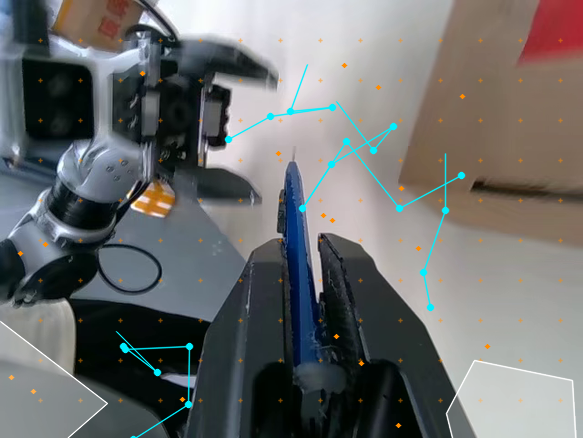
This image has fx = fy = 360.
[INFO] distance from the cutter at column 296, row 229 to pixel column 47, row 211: 30.2 centimeters
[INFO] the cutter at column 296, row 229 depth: 9.5 centimeters
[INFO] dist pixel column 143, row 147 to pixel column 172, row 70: 4.6 centimeters
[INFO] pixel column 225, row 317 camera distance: 6.6 centimeters
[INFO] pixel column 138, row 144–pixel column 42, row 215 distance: 17.7 centimeters
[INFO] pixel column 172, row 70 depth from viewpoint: 20.3 centimeters
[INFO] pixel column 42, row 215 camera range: 31.6 centimeters
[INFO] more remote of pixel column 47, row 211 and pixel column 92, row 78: pixel column 47, row 211
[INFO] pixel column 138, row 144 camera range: 20.3 centimeters
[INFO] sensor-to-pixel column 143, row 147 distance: 20.4 centimeters
